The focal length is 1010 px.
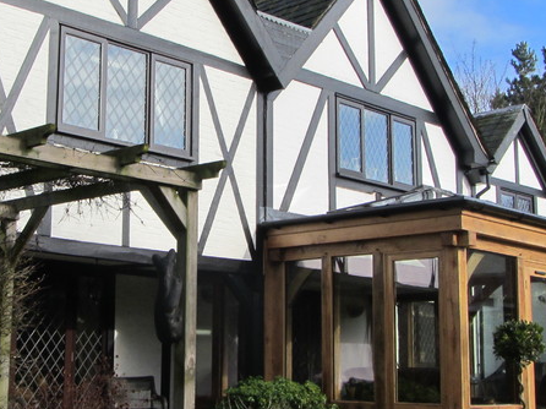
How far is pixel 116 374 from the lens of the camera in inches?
489

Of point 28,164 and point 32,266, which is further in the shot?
point 32,266

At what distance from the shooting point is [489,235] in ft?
37.1

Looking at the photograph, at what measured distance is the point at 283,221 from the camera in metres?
12.6

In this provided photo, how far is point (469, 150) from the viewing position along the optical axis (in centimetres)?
1683

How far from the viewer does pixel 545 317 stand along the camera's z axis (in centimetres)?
1233

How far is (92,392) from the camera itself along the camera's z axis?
8378mm

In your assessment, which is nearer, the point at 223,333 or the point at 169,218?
the point at 169,218

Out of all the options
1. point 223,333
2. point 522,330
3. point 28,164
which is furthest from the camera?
point 223,333

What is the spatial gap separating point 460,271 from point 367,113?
4668mm

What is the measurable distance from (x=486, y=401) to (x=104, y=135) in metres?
5.09

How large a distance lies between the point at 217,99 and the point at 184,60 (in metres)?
0.71

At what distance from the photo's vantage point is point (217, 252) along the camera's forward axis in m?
12.4

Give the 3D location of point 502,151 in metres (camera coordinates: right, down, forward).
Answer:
(4.21, -0.99, 19.03)

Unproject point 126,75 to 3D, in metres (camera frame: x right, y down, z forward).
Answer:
(-1.70, -1.50, 11.57)

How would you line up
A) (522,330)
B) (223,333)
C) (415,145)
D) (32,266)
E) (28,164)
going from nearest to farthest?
(28,164)
(32,266)
(522,330)
(223,333)
(415,145)

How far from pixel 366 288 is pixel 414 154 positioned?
4.53 m

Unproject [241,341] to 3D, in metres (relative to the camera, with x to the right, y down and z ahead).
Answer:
(-0.41, 1.77, 13.12)

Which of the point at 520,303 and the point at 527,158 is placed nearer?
the point at 520,303

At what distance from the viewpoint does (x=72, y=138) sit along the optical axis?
10.8 metres

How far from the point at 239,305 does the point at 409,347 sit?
268 cm

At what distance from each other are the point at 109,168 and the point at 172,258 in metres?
2.06

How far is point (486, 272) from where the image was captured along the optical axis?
11551mm
